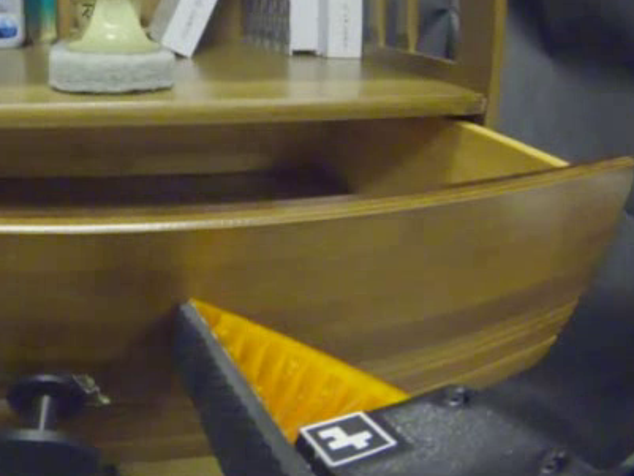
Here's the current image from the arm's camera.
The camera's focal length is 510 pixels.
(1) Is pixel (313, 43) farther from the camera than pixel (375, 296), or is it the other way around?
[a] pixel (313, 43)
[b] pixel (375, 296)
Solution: a
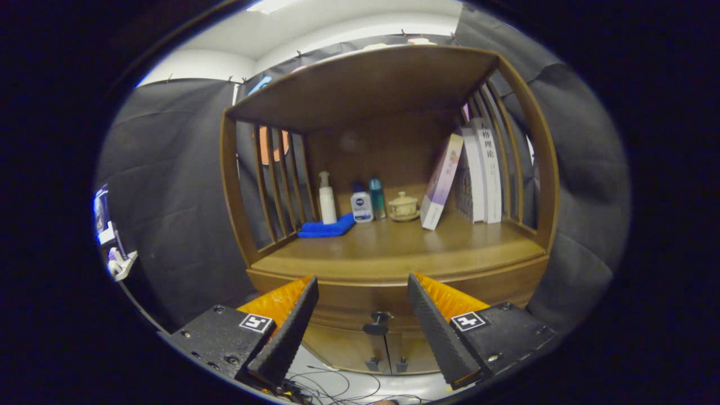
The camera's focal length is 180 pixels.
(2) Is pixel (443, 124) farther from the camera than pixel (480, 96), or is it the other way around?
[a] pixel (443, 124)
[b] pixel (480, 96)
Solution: a
